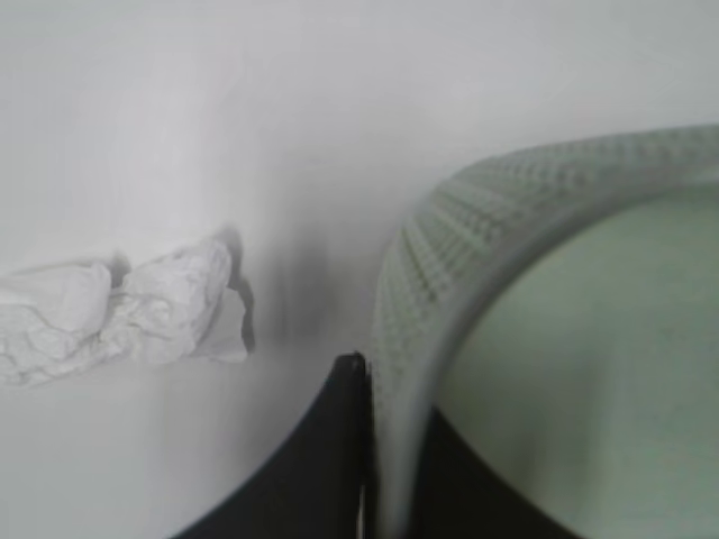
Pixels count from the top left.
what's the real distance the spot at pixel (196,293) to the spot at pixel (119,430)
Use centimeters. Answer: Somewhere around 7.3 centimeters.
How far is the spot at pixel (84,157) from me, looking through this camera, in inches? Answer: Roughly 7.8 inches from the viewpoint.
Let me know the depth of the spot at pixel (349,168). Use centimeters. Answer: 21.7 centimeters from the camera.
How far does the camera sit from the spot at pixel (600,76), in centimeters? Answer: Roughly 23.0 centimeters from the viewpoint.
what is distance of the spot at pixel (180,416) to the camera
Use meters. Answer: The spot at pixel (180,416) sits about 0.217 meters away.
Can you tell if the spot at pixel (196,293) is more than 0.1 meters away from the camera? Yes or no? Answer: yes
